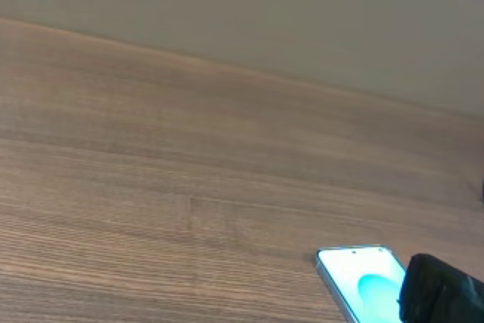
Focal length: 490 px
How much more forward travel do the fingers need to be level with the phone (inches)?
7.6 in

Where does the phone sit, left or right, with respect to the gripper?
right

